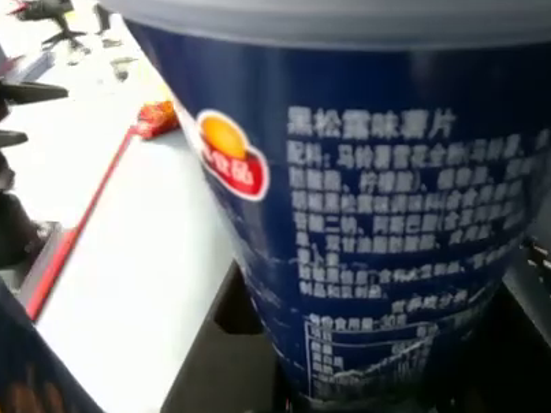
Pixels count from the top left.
Tell me: the point at (55, 268) or the point at (160, 382), which is nearer the camera?
1) the point at (160, 382) 2) the point at (55, 268)
Answer: 1)
Tell me: the point at (137, 227) or the point at (546, 248), which is nearer the camera?
1) the point at (546, 248) 2) the point at (137, 227)
Answer: 1)
I want to know how far the point at (137, 227) is from the point at (160, 382).
1) 27 cm 2) 45 cm 3) 16 cm
Answer: 3)
If I'm looking through this camera, how far away is the point at (168, 245)?
1) 25 cm 2) 36 cm
Answer: 2)
Determine the distance from the point at (178, 250) to the point at (55, 268).
1) 19 cm 2) 11 cm
Answer: 2)
The point at (178, 250) — depth?
1) 35 cm 2) 11 cm 3) 19 cm
Answer: 1)
How far is the point at (71, 290) located from the point at (168, 245)?
1) 13 cm 2) 8 cm
Answer: 2)
Give the depth of the point at (71, 290) relative to the camera.
1) 20 cm 2) 35 cm 3) 60 cm 4) 103 cm
Answer: 2)
